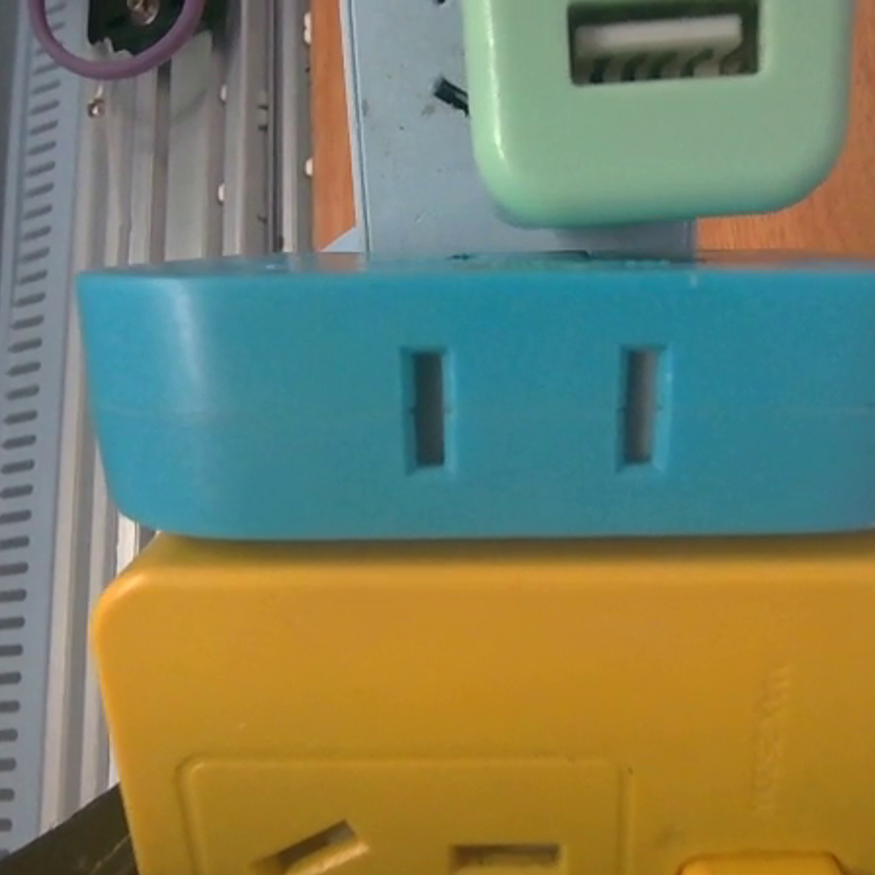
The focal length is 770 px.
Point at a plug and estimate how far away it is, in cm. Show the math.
Location: (624, 112)
Opposite edges: (473, 113), (846, 113)
Size in pixels = 846 - 473 = 373 px
Physical size ~ 2.4 cm
Depth = focal length * physical size / size in pixels = 770 * 2.4 / 373 = 5.0 cm
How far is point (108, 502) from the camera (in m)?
0.31
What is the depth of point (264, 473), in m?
0.05
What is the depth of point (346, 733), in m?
0.05
